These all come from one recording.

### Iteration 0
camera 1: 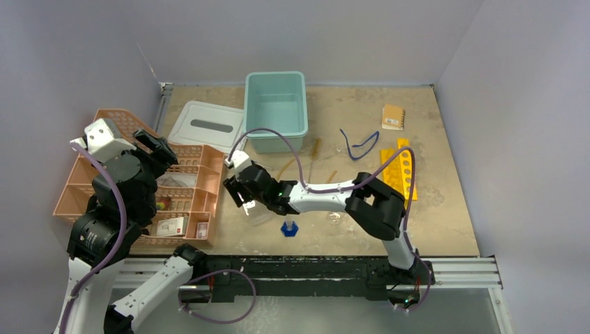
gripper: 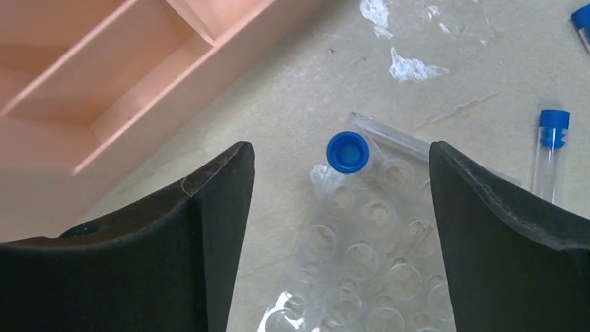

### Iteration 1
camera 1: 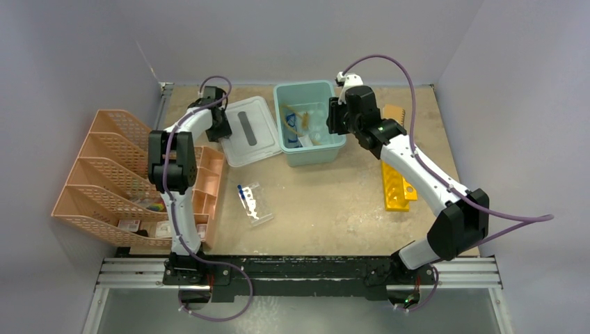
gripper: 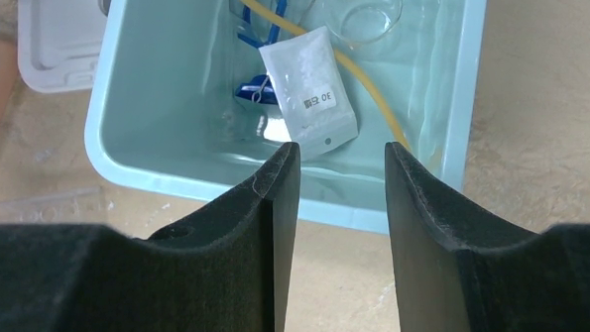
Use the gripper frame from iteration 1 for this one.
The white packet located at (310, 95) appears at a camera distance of 337 mm.
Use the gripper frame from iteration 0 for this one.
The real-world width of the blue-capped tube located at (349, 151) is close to 13 mm.
